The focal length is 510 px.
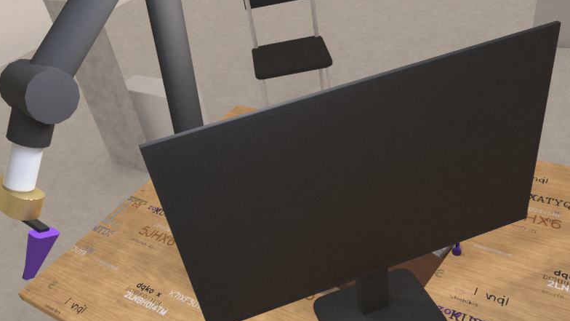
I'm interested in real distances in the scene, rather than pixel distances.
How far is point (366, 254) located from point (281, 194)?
8.77 inches

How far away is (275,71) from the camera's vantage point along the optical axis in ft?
9.32

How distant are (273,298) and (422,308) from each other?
0.31 meters

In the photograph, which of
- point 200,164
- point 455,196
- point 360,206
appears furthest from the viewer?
point 455,196

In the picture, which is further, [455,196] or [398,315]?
[398,315]

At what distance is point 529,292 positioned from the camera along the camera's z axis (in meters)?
0.99

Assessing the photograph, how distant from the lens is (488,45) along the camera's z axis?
72.9 centimetres

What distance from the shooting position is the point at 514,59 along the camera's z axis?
756 mm

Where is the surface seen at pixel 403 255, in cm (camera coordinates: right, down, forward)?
(21.0, 16.8, 91.1)

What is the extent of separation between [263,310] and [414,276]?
34.7 centimetres

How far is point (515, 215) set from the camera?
3.127 ft

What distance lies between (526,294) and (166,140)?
756mm

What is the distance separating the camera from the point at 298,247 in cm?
81.9

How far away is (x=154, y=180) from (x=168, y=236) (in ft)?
2.07

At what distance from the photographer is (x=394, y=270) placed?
106.5 centimetres

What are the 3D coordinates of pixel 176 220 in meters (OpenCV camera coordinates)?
(-0.153, 0.084, 0.715)

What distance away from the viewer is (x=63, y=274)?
1215 mm

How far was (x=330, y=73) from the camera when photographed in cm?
287.9

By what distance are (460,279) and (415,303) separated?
0.385 feet

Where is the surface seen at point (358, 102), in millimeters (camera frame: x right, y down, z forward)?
(101, -80, 708)

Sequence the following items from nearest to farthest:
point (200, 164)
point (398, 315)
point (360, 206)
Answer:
point (200, 164)
point (360, 206)
point (398, 315)
